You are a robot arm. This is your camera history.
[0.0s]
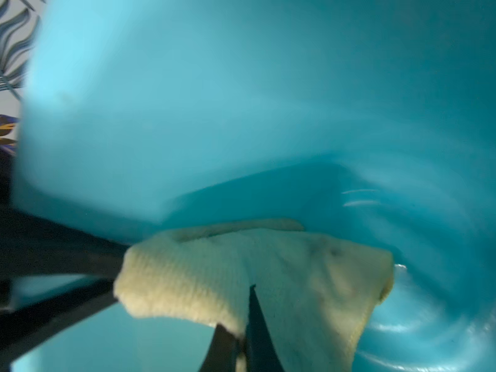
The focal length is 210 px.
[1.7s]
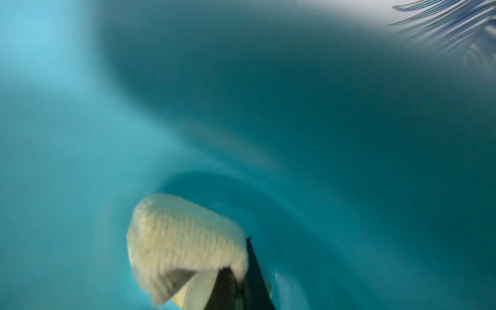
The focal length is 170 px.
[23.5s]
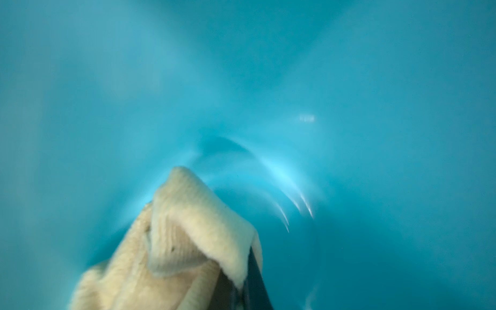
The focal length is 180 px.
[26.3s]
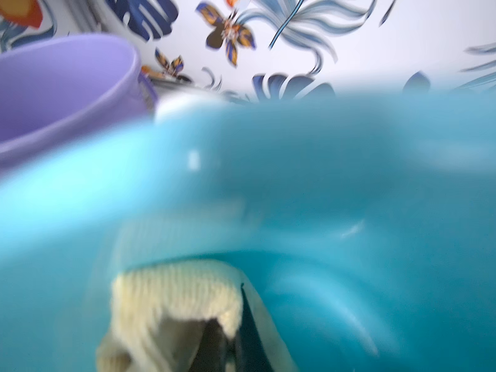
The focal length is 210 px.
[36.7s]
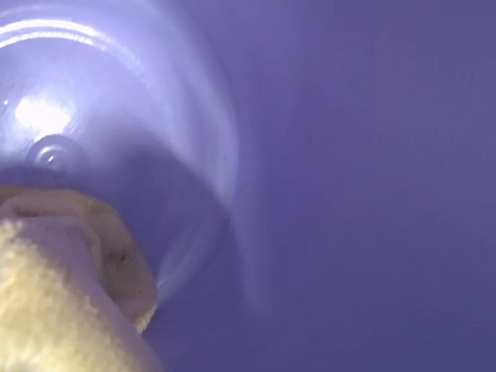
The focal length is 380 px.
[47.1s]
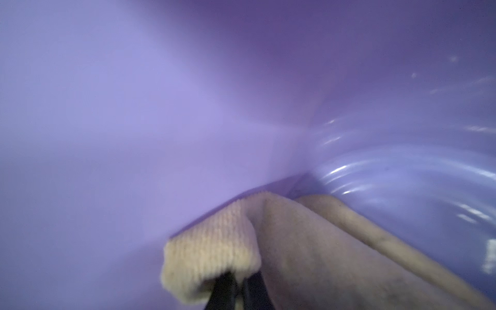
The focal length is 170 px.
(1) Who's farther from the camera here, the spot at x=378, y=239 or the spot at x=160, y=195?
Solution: the spot at x=378, y=239
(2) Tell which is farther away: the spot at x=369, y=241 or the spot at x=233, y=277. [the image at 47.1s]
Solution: the spot at x=369, y=241
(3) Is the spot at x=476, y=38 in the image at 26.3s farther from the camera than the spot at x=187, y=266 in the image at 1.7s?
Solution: yes
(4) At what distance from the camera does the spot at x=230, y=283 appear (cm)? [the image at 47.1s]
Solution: 6.3 centimetres
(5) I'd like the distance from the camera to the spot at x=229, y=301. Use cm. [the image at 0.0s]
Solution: 7.2 centimetres
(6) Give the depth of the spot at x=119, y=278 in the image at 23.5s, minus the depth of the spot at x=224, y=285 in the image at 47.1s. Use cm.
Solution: 2.2 centimetres
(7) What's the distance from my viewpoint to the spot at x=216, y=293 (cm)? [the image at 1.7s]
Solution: 6.0 centimetres
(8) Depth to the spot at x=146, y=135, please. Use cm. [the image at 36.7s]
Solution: 13.3 centimetres
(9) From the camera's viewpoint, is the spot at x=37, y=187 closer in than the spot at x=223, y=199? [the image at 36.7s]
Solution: yes
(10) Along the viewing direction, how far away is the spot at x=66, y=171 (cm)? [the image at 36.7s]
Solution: 12.5 centimetres
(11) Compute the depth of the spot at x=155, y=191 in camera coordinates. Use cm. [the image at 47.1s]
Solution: 6.5 centimetres
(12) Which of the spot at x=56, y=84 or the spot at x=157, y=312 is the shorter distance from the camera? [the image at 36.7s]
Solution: the spot at x=56, y=84
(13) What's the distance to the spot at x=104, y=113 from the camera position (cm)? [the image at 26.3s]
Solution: 16.9 centimetres
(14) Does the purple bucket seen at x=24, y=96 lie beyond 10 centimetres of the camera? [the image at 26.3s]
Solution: yes
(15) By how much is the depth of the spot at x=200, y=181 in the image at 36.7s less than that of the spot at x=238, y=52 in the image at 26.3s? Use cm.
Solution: 27.6 centimetres
